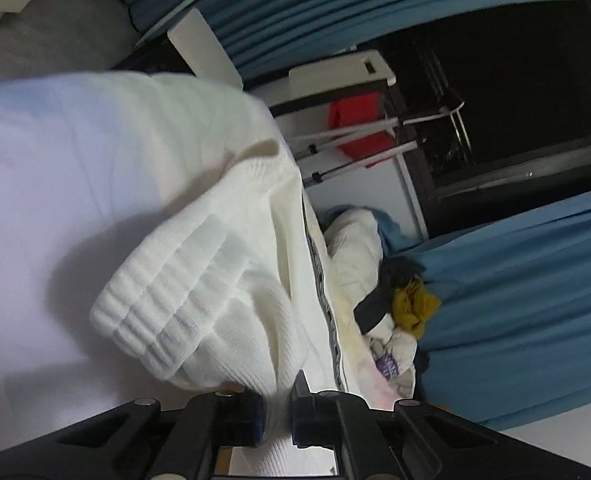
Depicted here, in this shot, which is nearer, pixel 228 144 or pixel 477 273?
pixel 228 144

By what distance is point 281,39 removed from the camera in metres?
1.537

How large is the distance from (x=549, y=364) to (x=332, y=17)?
2198mm

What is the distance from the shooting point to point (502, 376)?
5.990 ft

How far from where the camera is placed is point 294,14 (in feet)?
4.894

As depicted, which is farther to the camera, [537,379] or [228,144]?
[537,379]

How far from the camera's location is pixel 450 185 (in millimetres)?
1815

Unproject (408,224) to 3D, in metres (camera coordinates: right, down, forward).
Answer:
(0.558, -0.084, 1.774)

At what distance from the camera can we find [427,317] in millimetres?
1539

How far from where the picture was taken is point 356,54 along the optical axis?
1.384 metres

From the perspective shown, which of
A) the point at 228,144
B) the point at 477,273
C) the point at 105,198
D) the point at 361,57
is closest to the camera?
the point at 105,198

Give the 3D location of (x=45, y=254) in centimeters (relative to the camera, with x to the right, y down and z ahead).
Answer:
(-14.6, 0.4, 18.0)

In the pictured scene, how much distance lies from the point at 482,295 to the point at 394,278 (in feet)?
1.989

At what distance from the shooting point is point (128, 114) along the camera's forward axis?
283 millimetres

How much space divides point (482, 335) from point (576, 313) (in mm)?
607

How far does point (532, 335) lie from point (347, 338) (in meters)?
1.578

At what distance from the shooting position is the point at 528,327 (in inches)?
67.71

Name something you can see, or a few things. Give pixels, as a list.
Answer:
- drying rack (371, 162)
- white knitted sweater (194, 280)
